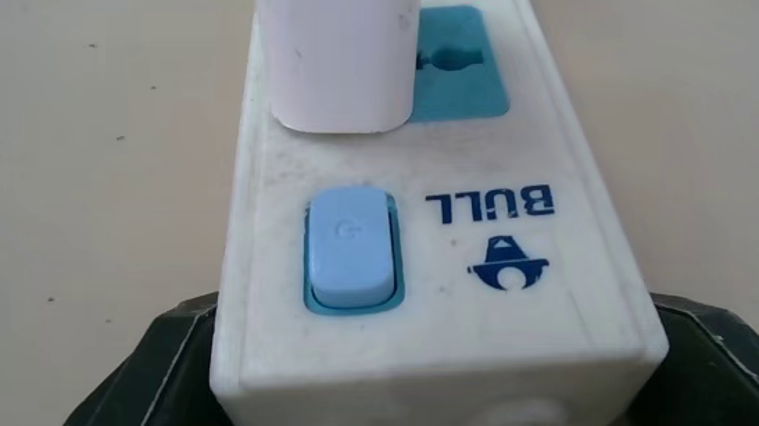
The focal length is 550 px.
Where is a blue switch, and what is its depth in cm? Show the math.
Pixel: (348, 222)
Endpoints: (308, 251), (392, 244)
Apparent size = √((392 - 308)² + (251 - 244)²) = 84 px
Physical size ≈ 1.1 cm
Depth = focal length × physical size / apparent size = 550 × 1.1 / 84 = 7.2 cm
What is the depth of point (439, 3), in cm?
10.9
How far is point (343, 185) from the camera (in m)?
0.08
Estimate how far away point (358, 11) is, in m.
0.07
